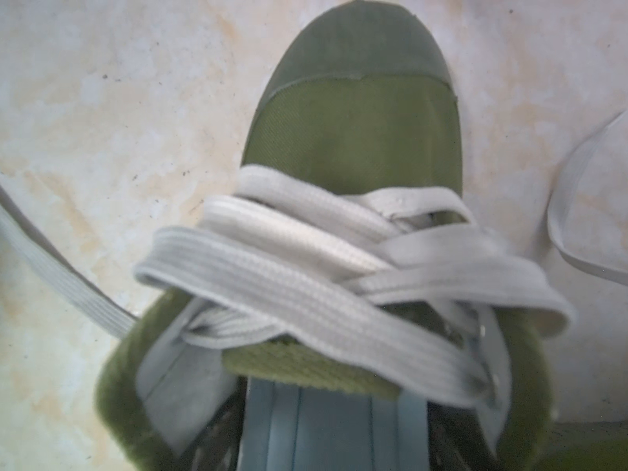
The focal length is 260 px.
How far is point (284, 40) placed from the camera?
0.160 m

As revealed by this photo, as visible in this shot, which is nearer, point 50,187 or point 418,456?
point 418,456

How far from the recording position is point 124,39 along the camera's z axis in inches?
6.62

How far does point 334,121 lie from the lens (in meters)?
0.094

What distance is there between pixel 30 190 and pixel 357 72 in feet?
0.614

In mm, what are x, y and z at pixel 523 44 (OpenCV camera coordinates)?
(122, -103, 149)

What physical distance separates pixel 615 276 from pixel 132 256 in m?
0.262

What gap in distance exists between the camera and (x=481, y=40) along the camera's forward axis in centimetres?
15.1

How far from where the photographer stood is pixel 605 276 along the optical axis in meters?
0.130

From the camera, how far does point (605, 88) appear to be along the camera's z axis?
142 millimetres

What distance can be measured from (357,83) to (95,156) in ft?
0.499

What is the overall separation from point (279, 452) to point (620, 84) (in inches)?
9.47

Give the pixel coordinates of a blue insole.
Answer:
(326, 428)

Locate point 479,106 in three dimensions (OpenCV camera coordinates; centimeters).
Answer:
(9.5, -6.8, 14.7)

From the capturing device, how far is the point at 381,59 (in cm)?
10.5

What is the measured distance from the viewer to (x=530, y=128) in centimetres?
14.3

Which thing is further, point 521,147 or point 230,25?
point 230,25

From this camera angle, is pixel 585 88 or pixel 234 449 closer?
pixel 234 449
